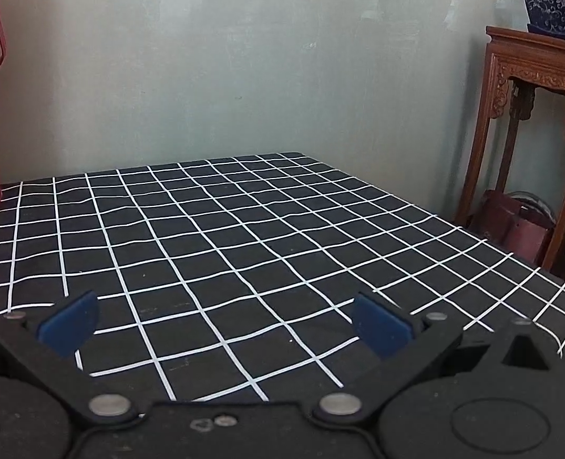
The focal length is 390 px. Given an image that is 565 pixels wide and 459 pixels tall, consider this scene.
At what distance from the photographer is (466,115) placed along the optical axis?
99.6cm

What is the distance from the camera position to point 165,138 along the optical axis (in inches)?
21.91

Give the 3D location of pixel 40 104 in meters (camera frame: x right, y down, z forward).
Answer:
(-0.321, -0.165, 0.432)

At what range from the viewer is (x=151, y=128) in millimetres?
536

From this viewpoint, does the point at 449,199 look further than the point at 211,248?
Yes

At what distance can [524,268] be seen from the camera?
361mm

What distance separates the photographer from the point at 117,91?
48.8 centimetres

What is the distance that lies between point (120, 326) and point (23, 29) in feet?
1.376

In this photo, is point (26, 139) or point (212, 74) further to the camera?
point (212, 74)

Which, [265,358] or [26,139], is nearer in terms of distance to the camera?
[265,358]

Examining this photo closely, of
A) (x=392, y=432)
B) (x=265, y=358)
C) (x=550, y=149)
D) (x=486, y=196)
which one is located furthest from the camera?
(x=550, y=149)

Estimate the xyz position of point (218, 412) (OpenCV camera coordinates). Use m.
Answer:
(-0.009, 0.029, 0.057)

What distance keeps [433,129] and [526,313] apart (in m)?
0.729

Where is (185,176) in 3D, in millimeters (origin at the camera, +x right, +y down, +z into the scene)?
(-131, -72, 519)

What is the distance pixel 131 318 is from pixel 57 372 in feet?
0.661

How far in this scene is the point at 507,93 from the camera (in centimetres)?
80.8

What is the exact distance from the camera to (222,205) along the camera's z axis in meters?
0.445

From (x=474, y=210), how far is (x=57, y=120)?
1.018m

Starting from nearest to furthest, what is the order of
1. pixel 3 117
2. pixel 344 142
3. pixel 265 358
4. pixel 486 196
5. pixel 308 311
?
pixel 265 358 → pixel 308 311 → pixel 3 117 → pixel 344 142 → pixel 486 196

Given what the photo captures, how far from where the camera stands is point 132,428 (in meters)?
0.051

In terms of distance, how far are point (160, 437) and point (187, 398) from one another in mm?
161

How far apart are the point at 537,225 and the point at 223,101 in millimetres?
769

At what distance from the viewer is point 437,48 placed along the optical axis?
829 mm
